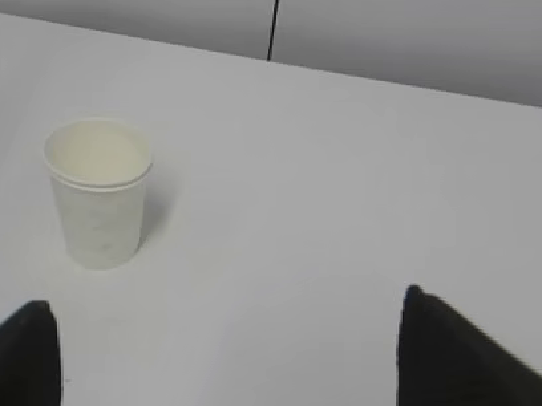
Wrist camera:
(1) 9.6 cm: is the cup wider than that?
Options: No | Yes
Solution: No
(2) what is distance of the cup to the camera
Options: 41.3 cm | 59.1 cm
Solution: 41.3 cm
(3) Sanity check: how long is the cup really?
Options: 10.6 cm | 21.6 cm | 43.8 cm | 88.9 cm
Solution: 10.6 cm
